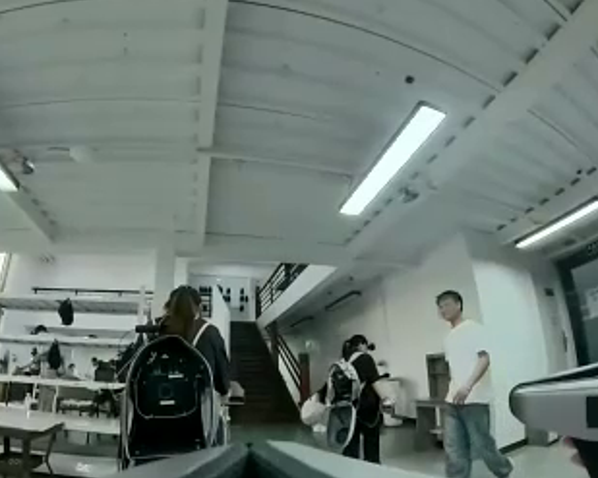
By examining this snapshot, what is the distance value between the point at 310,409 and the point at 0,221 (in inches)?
196.10

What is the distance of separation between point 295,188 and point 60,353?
2876mm

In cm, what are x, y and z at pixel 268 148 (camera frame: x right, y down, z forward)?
(-24.7, -77.9, 250.0)

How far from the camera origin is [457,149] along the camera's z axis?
2653mm

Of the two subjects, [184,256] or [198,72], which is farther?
[184,256]

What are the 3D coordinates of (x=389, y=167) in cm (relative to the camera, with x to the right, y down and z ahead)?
(68.8, -54.8, 225.8)

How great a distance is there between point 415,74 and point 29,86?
263.8 cm

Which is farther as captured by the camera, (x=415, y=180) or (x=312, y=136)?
(x=415, y=180)

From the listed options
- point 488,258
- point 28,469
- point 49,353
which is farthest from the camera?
point 488,258

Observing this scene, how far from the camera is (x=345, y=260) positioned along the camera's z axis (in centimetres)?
426.8

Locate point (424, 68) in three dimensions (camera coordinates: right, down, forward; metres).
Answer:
(0.889, -1.194, 1.951)

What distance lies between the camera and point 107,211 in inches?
112.94

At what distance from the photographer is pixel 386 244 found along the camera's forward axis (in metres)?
4.385

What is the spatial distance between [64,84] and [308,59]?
5.332ft

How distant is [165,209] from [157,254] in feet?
2.032

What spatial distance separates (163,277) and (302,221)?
72.11 inches

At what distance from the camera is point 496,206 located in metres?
3.676

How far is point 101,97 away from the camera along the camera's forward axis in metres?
1.741

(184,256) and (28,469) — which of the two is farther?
(184,256)

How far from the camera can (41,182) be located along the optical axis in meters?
2.233

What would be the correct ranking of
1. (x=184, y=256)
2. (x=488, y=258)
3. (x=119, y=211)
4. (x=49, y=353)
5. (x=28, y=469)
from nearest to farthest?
(x=28, y=469) → (x=49, y=353) → (x=119, y=211) → (x=184, y=256) → (x=488, y=258)

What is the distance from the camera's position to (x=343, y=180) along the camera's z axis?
119.27 inches

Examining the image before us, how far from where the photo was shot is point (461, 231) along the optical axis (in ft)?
13.789
